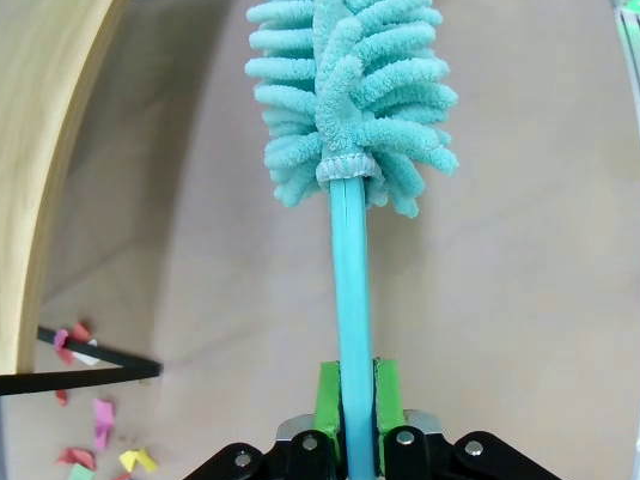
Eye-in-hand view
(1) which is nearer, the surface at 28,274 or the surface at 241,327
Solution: The surface at 28,274
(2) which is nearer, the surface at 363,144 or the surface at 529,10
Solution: The surface at 363,144
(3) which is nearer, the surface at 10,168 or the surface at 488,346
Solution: The surface at 10,168
